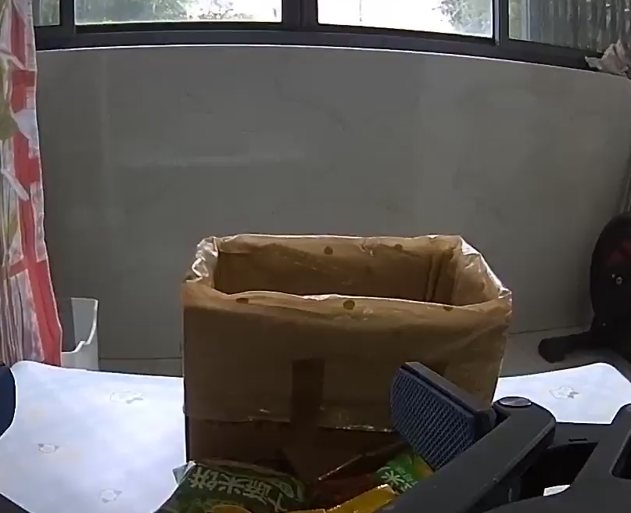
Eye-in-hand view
Question: Please report the distance between the lens and the spot at pixel column 112, row 364. [feet] No need to be exact. Reply in plain English.
Answer: The spot at pixel column 112, row 364 appears at a camera distance of 6 feet.

Question: Which is nearer in depth, the spot at pixel column 345, row 475 or the spot at pixel column 84, row 87? Reply in plain English.
Answer: The nearer to the camera, of the spot at pixel column 345, row 475 and the spot at pixel column 84, row 87, is the spot at pixel column 345, row 475.

Question: Say the depth of the spot at pixel column 612, row 202. [feet] No need to be exact. Reply in plain English.
Answer: The camera is separated from the spot at pixel column 612, row 202 by 7 feet.

Question: Between the spot at pixel column 66, row 151 and the spot at pixel column 437, row 359, which is at greater depth? Reply in plain English.
Answer: Of the spot at pixel column 66, row 151 and the spot at pixel column 437, row 359, the more distant from the viewpoint is the spot at pixel column 66, row 151.

Question: Report the depth value at the spot at pixel column 410, row 59. [feet] No need to be exact. Reply in plain English.
Answer: The z-distance from the camera to the spot at pixel column 410, row 59 is 6 feet.

